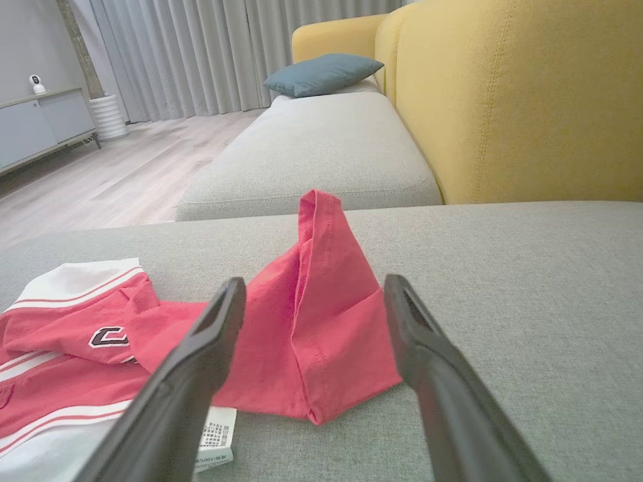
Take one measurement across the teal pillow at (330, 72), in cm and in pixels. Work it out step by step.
Real size ≈ 53.1 cm
Edges: (272, 90), (374, 60)
Size in pixels = √((374 - 272)² + (90 - 60)²) = 106 px
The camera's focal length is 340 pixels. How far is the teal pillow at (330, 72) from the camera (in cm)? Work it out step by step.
Distance = focal length · real size / size in pixels = 340 · 53.1 / 106 = 170.3 cm
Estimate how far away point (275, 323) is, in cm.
23.2
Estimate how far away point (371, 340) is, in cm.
23.4
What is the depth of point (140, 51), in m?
3.473
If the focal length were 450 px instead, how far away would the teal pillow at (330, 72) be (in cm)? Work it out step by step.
Distance = focal length · real size / size in pixels = 450 · 53.1 / 106 = 225.4 cm
